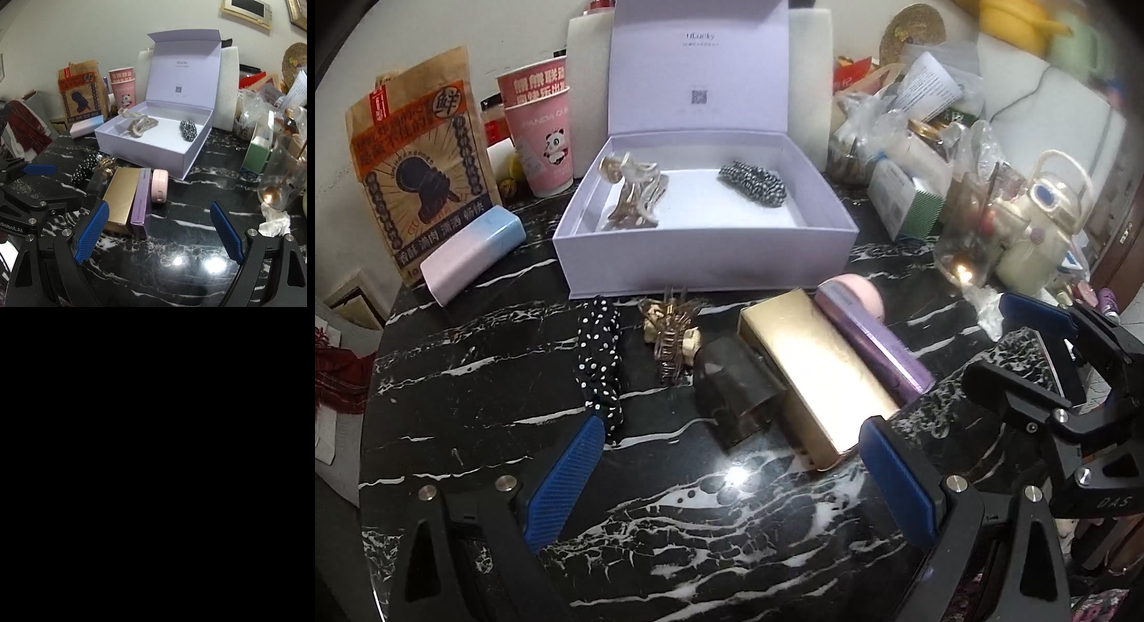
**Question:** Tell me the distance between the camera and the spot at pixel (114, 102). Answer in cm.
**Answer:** 58.2 centimetres

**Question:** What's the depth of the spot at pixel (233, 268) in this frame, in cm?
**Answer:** 11.9 centimetres

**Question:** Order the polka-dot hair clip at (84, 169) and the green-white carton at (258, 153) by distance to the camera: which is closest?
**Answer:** the green-white carton

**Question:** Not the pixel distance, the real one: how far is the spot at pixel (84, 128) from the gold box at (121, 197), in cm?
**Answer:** 32.0 centimetres

